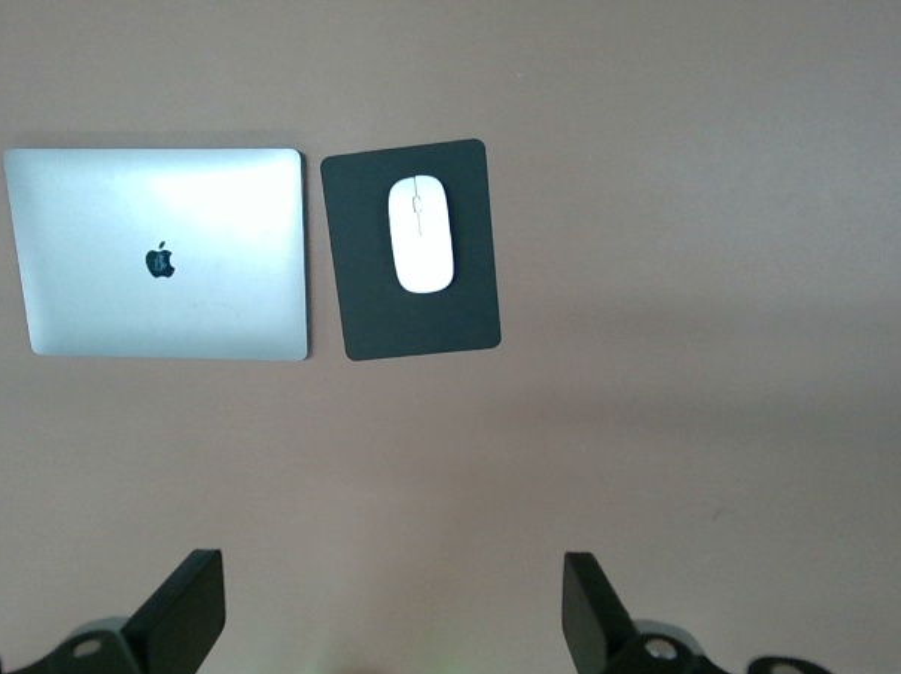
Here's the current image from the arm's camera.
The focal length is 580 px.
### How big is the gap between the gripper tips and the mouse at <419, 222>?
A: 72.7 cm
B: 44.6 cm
B

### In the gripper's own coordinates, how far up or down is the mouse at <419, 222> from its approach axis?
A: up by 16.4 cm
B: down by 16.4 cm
A

